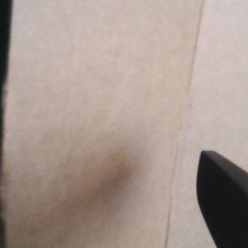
The TCP reaches the board located at (x=87, y=87) after a tool-frame translation of 0.005 m to the left, 0.032 m up and 0.014 m forward.
